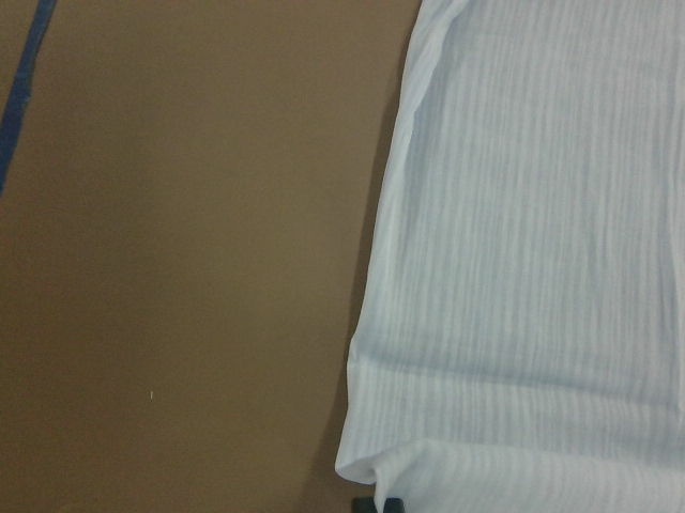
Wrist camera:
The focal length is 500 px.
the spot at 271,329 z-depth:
8.5 inches.
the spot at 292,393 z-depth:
8.4 inches.
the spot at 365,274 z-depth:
8.8 inches.
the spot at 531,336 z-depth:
8.7 inches.
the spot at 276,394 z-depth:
8.4 inches.
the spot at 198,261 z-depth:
8.7 inches.
